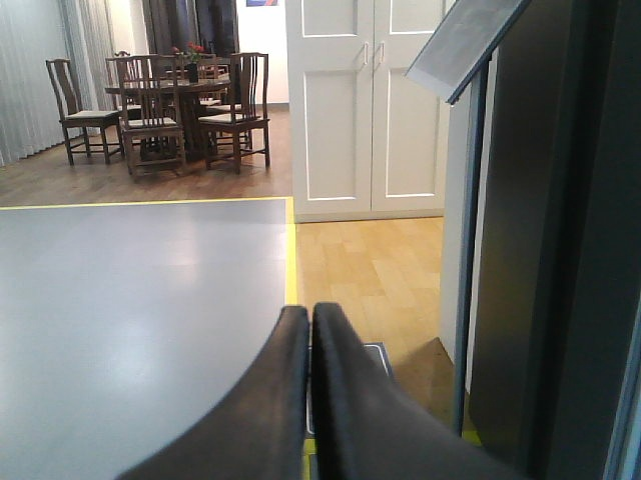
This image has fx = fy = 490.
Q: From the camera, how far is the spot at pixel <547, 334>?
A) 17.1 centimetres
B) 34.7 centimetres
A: B) 34.7 centimetres
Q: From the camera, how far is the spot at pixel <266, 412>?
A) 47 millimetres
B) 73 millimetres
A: B) 73 millimetres
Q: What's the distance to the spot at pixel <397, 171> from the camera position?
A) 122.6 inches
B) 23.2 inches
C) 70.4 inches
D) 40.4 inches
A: A) 122.6 inches
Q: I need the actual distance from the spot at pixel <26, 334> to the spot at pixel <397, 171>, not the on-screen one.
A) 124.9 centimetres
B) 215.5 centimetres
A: B) 215.5 centimetres
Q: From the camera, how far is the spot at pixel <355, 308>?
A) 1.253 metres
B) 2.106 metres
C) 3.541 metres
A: B) 2.106 metres
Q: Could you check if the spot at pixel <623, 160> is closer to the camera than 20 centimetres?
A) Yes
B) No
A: B) No
